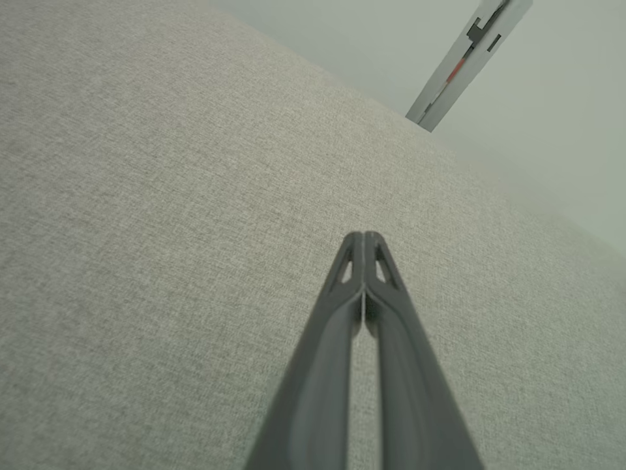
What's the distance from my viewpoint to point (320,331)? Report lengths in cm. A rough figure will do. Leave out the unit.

7

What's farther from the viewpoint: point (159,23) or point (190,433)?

point (159,23)

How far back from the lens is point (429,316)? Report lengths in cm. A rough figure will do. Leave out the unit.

20

